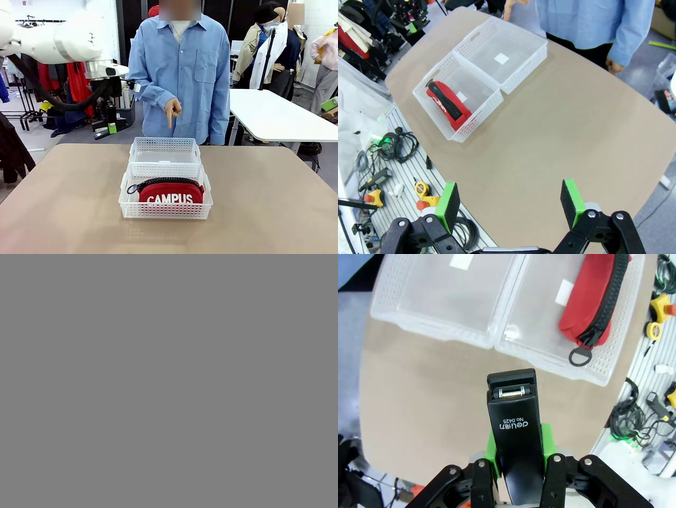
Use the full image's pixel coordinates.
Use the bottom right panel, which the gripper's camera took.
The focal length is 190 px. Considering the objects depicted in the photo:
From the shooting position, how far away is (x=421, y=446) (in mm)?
410

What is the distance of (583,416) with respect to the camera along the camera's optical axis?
0.425 m

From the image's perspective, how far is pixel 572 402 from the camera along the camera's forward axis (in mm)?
409

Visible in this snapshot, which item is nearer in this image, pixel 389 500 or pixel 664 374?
pixel 664 374

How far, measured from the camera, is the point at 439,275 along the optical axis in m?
0.299

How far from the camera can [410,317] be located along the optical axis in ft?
0.971

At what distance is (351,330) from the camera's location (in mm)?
1083

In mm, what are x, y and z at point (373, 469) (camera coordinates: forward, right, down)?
(1483, -1375, 864)

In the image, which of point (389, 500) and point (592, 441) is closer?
point (592, 441)

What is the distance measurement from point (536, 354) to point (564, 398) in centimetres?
12.8

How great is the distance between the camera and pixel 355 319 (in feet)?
3.483

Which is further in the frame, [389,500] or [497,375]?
[389,500]

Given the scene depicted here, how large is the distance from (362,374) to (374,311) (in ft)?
0.558

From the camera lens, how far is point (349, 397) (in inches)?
49.17

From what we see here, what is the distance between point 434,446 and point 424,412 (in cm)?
9.0

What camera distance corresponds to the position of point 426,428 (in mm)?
395

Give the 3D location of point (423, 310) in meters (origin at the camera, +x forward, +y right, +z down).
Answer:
(0.317, -0.156, -0.137)

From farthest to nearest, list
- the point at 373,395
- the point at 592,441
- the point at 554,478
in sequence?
the point at 592,441
the point at 373,395
the point at 554,478

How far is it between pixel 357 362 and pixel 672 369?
1895 mm

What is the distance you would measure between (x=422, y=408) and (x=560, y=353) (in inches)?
12.13

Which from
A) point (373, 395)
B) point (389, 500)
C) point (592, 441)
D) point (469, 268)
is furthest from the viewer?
point (389, 500)

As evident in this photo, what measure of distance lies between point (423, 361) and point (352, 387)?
1431mm

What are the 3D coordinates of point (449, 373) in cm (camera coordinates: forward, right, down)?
(36.1, -11.3, -2.2)
